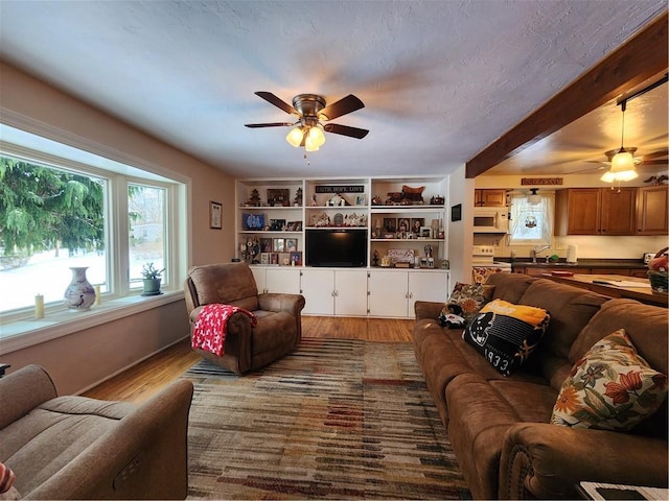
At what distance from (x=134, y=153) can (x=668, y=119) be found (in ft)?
16.0

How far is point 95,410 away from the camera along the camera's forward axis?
3.94ft

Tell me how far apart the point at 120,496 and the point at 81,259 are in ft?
7.85

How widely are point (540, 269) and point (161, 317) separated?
17.4ft

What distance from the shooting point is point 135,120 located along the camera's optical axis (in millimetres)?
2350

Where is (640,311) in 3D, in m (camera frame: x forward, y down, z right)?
(1.23, 0.28, 1.38)

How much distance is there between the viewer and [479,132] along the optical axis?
2.56m

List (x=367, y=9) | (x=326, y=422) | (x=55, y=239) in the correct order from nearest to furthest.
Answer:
(x=367, y=9) → (x=326, y=422) → (x=55, y=239)

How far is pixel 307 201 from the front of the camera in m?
4.59

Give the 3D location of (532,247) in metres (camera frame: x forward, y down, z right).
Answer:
(4.80, -0.05, 3.49)

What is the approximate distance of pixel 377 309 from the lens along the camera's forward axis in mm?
4289

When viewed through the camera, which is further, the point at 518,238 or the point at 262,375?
the point at 518,238

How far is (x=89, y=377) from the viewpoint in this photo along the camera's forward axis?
219 cm

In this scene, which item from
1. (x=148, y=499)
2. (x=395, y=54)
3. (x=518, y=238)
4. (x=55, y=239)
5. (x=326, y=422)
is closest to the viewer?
(x=148, y=499)

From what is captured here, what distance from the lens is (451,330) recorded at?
7.75 ft

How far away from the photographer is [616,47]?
4.77 ft

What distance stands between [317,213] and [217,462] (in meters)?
3.75

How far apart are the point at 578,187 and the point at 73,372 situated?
6765mm

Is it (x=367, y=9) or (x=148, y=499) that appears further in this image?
(x=367, y=9)

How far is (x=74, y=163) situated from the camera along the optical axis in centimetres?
235

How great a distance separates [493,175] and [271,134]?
380cm

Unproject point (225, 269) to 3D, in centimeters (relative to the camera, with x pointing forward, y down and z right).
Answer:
(302, 21, -121)

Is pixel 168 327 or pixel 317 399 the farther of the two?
pixel 168 327
